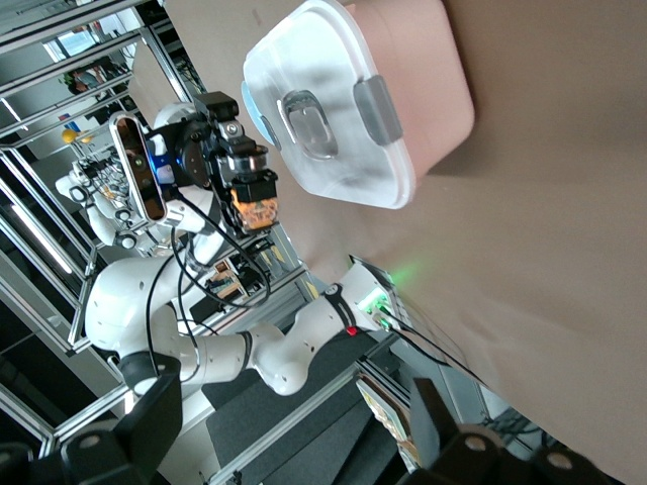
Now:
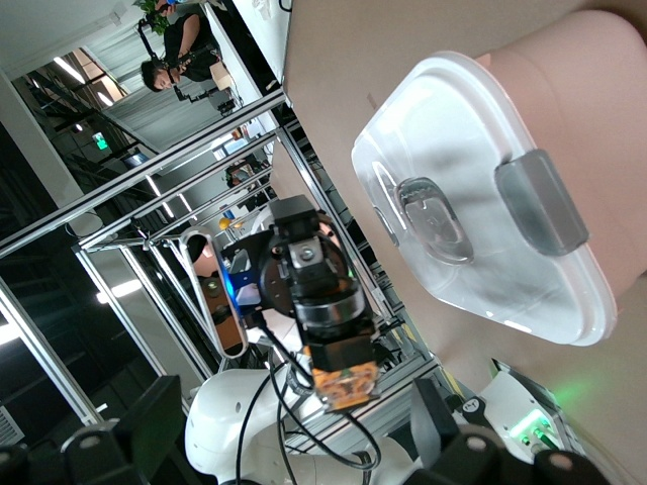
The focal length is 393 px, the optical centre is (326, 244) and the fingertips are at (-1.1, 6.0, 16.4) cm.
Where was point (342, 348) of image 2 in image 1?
[258, 187]
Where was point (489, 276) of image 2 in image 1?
[347, 165]
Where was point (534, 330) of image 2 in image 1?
[372, 201]
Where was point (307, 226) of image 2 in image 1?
[230, 112]
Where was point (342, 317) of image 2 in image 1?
[257, 168]
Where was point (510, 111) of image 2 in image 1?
[363, 47]
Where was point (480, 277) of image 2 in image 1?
[341, 167]
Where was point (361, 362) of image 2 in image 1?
[268, 196]
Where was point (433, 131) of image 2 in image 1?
[314, 55]
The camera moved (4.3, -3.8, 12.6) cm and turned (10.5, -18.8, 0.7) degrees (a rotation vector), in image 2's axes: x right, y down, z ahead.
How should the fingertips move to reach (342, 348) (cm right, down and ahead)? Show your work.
Same point in image 1: (258, 187)
Lens distortion: small
Corrected for the turn = (258, 187) rotated by (-10.5, 18.8, -0.7) degrees = (388, 260)
Disparity in y = 260 - 348 = -88 px
Pixels from centre = 260 - 244 = 16 px
Depth = (focal length * move down - pixels from centre * move ahead) / disparity = (393 * (-3.8) - 16 * 12.6) / (-88) = (-1493.4 - 201.6) / (-88) = -1695 / (-88) = 19.3 cm
Right of the camera = (x - centre x) * depth / focal length = (342 - 326) * 19.3 / 393 = 0.8 cm
Down from the camera = (y - centre y) * depth / focal length = (348 - 244) * 19.3 / 393 = 5.1 cm
Offset = (right, down, depth) - fingertips = (0.8, 5.1, 19.3) - (-1.1, 6.0, 16.4) = (1.9, -0.9, 2.9) cm
Between the fingers? no
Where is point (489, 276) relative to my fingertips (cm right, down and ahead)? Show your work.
Same point in image 1: (347, 165)
Lens distortion: small
Corrected for the turn = (347, 165) rotated by (-10.5, 18.8, -0.7) degrees = (482, 235)
Disparity in y = 235 - 276 = -41 px
Pixels from centre = 235 - 244 = -9 px
Depth = (focal length * move down - pixels from centre * move ahead) / disparity = (393 * (-3.8) - (-9) * 12.6) / (-41) = (-1493.4 - (-113.4)) / (-41) = -1380 / (-41) = 33.7 cm
Right of the camera = (x - centre x) * depth / focal length = (489 - 326) * 33.7 / 393 = 14.0 cm
Down from the camera = (y - centre y) * depth / focal length = (276 - 244) * 33.7 / 393 = 2.7 cm
Offset = (right, down, depth) - fingertips = (14.0, 2.7, 33.7) - (-1.1, 6.0, 16.4) = (15.1, -3.3, 17.3) cm
Between the fingers? no
